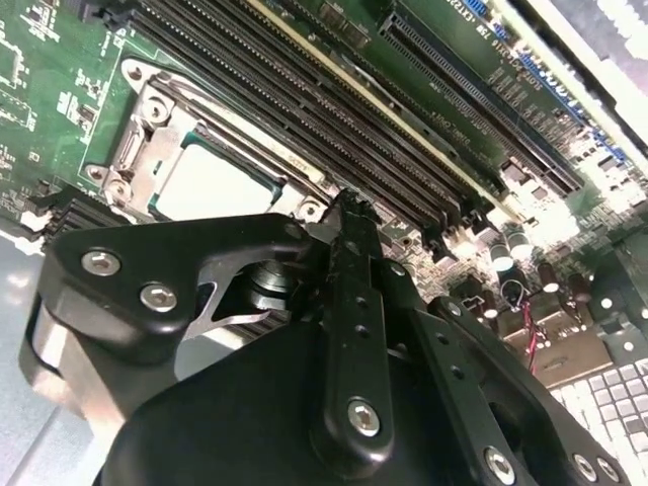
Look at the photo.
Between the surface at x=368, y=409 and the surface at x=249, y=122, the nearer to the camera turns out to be the surface at x=368, y=409.
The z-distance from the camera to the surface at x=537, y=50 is 2.4 inches.
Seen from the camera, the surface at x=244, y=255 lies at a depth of 3.7 inches.
